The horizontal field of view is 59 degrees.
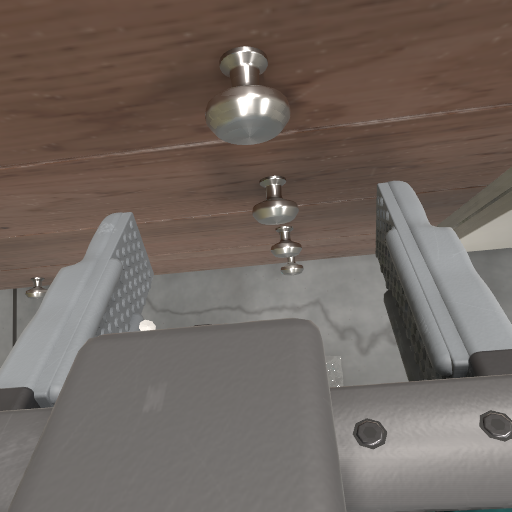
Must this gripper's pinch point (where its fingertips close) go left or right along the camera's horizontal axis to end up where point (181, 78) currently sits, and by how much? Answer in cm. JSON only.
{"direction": "left", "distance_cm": 3.2}

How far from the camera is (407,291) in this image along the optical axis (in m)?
0.106

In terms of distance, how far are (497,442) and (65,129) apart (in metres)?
0.233

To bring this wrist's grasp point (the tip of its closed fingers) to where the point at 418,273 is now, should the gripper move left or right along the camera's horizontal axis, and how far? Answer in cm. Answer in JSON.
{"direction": "right", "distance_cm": 3.8}

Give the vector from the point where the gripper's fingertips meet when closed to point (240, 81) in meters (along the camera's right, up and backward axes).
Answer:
(-0.006, 0.061, -0.021)

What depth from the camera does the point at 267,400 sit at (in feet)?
0.153

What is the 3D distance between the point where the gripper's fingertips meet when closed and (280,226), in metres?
0.335

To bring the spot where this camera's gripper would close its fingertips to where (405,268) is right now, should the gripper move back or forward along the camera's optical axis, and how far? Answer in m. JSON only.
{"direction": "back", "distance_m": 0.047}

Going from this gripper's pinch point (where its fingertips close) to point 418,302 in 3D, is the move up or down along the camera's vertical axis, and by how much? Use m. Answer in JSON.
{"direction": "down", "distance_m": 0.019}

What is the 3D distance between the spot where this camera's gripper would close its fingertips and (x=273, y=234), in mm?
373

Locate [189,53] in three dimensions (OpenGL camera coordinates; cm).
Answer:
(-2.6, 8.0, -17.8)

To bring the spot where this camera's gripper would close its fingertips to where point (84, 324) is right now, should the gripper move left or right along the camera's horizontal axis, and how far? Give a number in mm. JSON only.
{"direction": "left", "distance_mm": 42}

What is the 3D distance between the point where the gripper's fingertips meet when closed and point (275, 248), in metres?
0.328

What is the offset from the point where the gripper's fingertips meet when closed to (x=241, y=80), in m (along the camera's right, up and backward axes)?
(-0.006, 0.061, -0.021)

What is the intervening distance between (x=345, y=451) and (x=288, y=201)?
265 mm

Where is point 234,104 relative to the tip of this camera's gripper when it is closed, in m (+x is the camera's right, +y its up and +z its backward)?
(-0.008, 0.047, -0.008)

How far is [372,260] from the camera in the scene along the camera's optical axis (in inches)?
32.34

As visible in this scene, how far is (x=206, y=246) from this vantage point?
570mm

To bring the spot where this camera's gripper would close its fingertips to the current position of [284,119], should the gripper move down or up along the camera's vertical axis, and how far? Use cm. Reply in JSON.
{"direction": "up", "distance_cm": 4.5}

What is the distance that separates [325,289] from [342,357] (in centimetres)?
12.4
